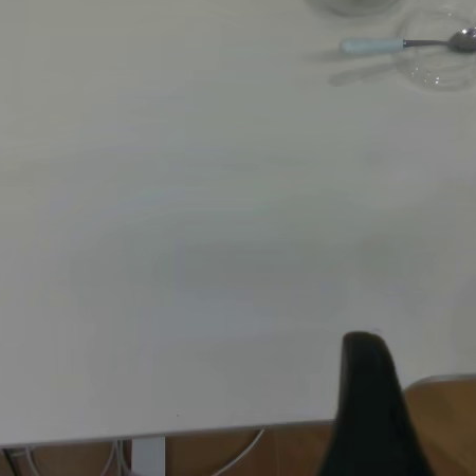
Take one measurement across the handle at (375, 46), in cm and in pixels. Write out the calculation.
Physical size ~ 5.7 cm
Edge pixels: (340, 46), (403, 46)
Size in the image = 403 - 340 = 63 px
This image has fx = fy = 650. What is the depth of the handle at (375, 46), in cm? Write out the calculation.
Depth = focal length * physical size / size in the image = 650 * 5.7 / 63 = 58.8 cm
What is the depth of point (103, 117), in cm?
55.7
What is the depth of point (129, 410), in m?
0.455
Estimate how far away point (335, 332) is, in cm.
47.7
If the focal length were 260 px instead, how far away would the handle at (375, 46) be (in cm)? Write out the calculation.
Depth = focal length * physical size / size in the image = 260 * 5.7 / 63 = 23.5 cm
